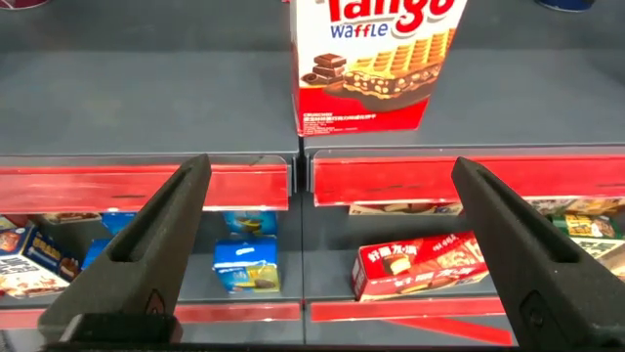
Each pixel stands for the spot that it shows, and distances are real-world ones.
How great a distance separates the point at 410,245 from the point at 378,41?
0.401 m

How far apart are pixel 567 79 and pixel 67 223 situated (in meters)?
0.841

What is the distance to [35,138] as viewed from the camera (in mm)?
256

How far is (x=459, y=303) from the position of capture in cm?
58.1

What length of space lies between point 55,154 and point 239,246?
0.296 meters

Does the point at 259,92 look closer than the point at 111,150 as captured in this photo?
No

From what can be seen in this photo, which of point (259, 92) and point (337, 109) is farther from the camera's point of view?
point (259, 92)

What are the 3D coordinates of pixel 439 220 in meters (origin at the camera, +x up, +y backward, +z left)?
(-0.095, -0.665, -0.271)

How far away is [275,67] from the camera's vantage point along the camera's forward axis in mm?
311

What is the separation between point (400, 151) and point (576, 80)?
20.3 cm

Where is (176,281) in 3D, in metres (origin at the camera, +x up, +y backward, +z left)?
(-0.030, -0.091, 0.038)

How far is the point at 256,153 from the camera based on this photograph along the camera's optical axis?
0.248 metres

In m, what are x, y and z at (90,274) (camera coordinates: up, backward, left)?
(-0.022, -0.071, 0.049)

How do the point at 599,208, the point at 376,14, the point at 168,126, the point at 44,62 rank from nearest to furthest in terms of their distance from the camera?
1. the point at 376,14
2. the point at 168,126
3. the point at 44,62
4. the point at 599,208

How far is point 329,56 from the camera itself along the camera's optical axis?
19.6 cm

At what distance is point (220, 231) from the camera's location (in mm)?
647

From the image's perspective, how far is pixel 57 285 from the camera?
556 millimetres

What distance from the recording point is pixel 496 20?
1.195 feet

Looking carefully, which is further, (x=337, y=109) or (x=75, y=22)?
(x=75, y=22)

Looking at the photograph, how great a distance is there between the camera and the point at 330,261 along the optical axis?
0.616 m

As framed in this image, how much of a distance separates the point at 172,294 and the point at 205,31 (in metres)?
0.334

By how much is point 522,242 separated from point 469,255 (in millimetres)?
483

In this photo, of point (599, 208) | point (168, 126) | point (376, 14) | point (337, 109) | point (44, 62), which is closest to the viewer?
point (376, 14)
